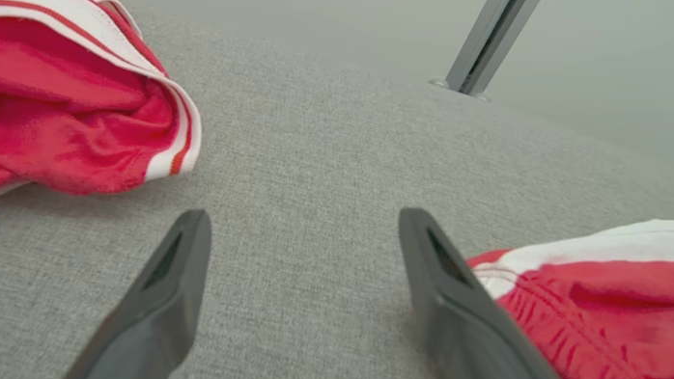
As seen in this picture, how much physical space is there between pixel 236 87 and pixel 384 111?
0.098 metres

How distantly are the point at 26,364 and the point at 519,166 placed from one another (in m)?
0.281

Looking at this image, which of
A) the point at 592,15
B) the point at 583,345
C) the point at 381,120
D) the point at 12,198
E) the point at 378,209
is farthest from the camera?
the point at 592,15

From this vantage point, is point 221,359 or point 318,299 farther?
point 318,299

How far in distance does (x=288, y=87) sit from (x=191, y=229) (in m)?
0.215

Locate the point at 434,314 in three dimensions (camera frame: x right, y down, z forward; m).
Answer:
(0.017, 0.022, 0.082)

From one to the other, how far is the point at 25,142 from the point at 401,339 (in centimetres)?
14.7

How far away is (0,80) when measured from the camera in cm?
14.4

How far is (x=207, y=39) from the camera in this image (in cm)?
31.5

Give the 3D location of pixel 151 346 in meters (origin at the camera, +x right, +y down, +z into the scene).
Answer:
(-0.029, 0.024, 0.072)

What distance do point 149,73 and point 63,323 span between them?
9.4 centimetres

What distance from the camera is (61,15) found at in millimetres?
168

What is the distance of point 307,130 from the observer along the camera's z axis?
261mm

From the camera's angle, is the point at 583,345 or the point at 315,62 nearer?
the point at 583,345

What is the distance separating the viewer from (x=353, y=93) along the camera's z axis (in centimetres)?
32.0

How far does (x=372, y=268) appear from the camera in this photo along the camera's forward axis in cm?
19.7

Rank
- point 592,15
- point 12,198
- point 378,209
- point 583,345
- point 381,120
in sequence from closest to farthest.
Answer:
point 583,345 → point 12,198 → point 378,209 → point 381,120 → point 592,15

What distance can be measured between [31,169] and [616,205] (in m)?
0.323

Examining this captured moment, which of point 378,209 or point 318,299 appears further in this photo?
point 378,209

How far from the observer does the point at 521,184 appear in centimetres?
29.0

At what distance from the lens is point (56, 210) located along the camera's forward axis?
0.169m

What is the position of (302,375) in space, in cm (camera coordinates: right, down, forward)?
(-1.1, 6.1, 15.4)

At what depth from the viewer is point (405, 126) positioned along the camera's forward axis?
0.303m
